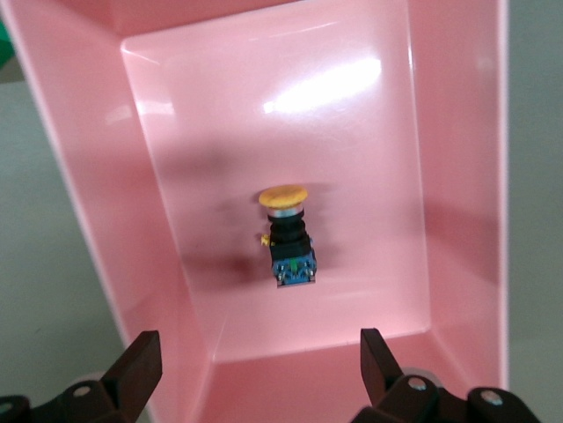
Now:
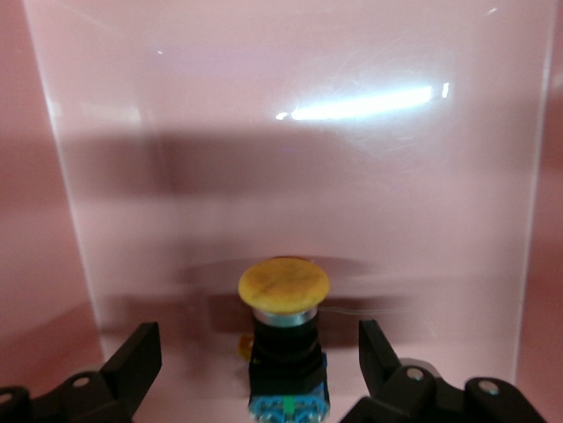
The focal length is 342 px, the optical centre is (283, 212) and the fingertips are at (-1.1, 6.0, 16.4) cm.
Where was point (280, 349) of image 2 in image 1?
[285, 234]
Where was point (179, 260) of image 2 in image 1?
[223, 197]
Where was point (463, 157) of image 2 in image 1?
[374, 116]
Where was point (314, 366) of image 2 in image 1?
[305, 241]
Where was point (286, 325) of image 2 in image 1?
[287, 215]
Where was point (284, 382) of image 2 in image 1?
[289, 253]
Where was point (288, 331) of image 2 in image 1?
[289, 219]
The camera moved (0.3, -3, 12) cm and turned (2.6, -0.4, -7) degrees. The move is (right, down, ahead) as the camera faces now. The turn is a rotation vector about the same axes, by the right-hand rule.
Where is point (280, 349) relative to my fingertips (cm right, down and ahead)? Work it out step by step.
Match in image 1: (285, 234)
Lens distortion: small
Corrected for the turn = (285, 234) rotated by (-2.6, 0.4, 7) degrees = (284, 250)
Parallax in y = 250 - 349 = -99 px
Pixels from centre = 250 - 212 = 38 px
Depth = (focal length * move down - pixels from centre * move ahead) / parallax = (342 * (-3) - 38 * 12) / (-99) = (-1026 - 456) / (-99) = -1482 / (-99) = 15.0 cm
Right of the camera = (x - centre x) * depth / focal length = (280 - 283) * 15.0 / 342 = -0.1 cm
Down from the camera = (y - centre y) * depth / focal length = (349 - 212) * 15.0 / 342 = 6.0 cm
Offset = (right, down, depth) - fingertips = (-0.1, 6.0, 15.0) - (-1.1, 6.0, 16.4) = (1.0, 0.0, -1.4) cm
Between the fingers? yes
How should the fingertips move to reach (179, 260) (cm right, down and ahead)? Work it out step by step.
Match in image 1: (223, 197)
Lens distortion: small
Corrected for the turn = (223, 197) rotated by (-2.6, 0.4, 7) degrees = (227, 205)
Parallax in y = 205 - 260 = -55 px
Pixels from centre = 205 - 212 = -7 px
Depth = (focal length * move down - pixels from centre * move ahead) / parallax = (342 * (-3) - (-7) * 12) / (-55) = (-1026 - (-84)) / (-55) = -942 / (-55) = 17.1 cm
Right of the camera = (x - centre x) * depth / focal length = (179 - 283) * 17.1 / 342 = -5.2 cm
Down from the camera = (y - centre y) * depth / focal length = (260 - 212) * 17.1 / 342 = 2.4 cm
Offset = (right, down, depth) - fingertips = (-5.2, 2.4, 17.1) - (-1.1, 6.0, 16.4) = (-4.1, -3.6, 0.7) cm
Between the fingers? no
